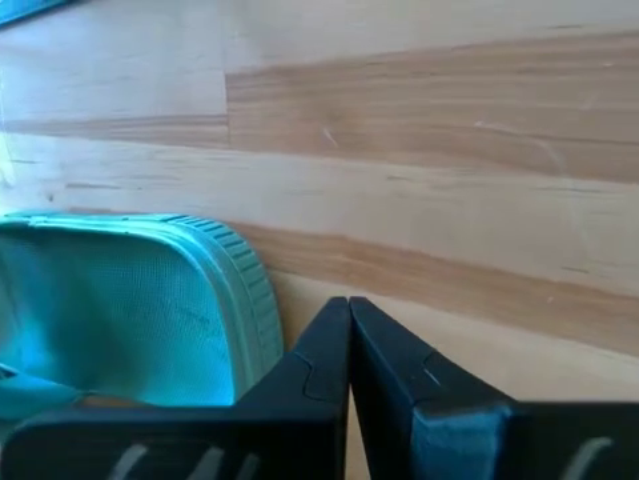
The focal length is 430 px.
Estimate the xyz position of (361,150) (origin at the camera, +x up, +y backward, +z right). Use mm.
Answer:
(28, -133, 13)

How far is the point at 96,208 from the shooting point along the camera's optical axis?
0.22 meters

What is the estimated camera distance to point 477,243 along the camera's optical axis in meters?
0.12

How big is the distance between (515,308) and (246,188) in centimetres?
9.9

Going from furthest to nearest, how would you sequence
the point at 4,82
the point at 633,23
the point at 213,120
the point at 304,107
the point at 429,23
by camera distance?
1. the point at 4,82
2. the point at 213,120
3. the point at 304,107
4. the point at 429,23
5. the point at 633,23

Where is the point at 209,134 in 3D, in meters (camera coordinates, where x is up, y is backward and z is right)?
(0.040, -0.163, -0.042)

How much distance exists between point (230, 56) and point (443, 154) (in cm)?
8.1

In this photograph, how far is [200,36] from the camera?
0.15 m

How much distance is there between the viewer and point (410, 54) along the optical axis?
0.12m

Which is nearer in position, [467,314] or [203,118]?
[467,314]

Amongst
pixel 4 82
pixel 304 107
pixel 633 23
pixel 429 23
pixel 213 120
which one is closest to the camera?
pixel 633 23

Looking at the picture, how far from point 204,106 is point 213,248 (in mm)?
54

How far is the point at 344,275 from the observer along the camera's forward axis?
0.491ft

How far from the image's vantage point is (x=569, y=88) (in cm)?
10.1

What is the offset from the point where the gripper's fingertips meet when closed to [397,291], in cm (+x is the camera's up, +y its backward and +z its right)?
(0.2, -3.1, 1.7)

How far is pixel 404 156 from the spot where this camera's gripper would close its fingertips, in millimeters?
50

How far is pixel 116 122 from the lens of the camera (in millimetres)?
189

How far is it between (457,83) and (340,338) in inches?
2.97

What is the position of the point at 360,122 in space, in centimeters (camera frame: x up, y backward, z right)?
(3.6, -13.0, 1.2)

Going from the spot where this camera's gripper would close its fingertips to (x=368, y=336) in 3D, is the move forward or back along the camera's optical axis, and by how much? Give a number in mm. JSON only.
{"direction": "back", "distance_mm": 28}

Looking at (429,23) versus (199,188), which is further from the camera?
(199,188)

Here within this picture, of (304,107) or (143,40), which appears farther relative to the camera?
(143,40)

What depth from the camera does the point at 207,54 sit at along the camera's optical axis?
0.501ft

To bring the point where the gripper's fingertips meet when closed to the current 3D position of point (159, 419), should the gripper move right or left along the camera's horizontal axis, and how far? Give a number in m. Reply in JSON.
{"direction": "left", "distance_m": 0.021}

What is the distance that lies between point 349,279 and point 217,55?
91 mm

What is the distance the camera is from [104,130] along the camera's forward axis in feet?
0.64

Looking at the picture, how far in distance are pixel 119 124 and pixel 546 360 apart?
0.19 meters
